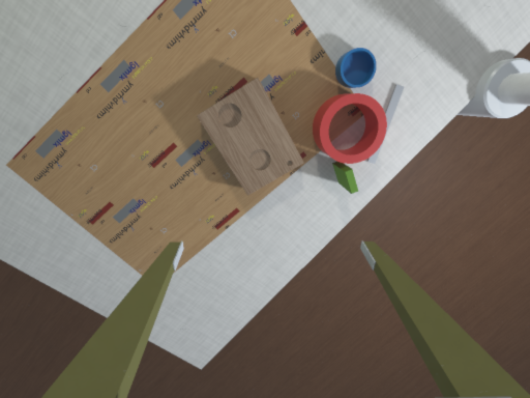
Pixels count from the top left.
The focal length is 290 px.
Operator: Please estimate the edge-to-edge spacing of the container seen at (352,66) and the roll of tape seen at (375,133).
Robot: 0.3 in
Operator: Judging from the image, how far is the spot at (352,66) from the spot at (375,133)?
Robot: 4.2 in
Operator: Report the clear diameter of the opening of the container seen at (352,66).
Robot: 1.8 in
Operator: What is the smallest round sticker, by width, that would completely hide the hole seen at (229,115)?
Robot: 1.4 in
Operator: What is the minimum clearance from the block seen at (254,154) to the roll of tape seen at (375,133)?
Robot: 1.4 in
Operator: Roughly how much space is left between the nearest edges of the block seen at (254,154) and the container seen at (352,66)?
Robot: 4.3 in
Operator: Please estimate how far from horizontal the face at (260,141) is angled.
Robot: 0°
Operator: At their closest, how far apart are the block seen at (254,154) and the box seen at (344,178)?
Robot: 2.3 in
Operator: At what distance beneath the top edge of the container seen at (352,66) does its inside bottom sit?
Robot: 0.8 in
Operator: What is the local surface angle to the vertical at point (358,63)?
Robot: 90°
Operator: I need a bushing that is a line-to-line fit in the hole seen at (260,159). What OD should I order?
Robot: 1.3 in
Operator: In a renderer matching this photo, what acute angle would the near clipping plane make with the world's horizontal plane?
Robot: 20°
